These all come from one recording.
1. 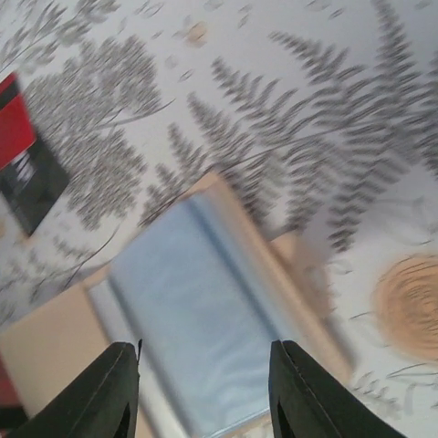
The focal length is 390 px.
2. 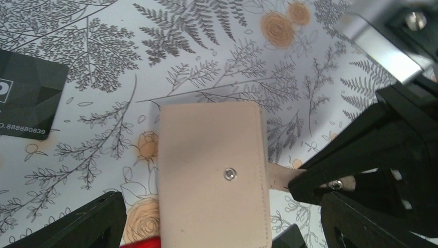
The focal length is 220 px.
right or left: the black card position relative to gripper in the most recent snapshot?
Left

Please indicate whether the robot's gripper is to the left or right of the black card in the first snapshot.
Right

